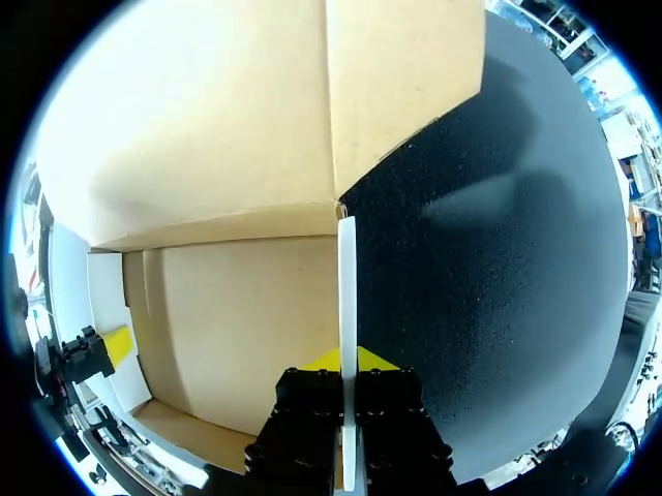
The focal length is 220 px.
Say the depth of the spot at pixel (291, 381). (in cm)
roughly 7.0 cm
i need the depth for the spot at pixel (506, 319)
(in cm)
roughly 10.9 cm
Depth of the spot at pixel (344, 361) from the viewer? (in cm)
roughly 7.5 cm
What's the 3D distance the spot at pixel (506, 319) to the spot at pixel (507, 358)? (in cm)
roughly 3.0 cm
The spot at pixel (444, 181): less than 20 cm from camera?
yes
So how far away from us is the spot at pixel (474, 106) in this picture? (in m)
roughly 0.105 m
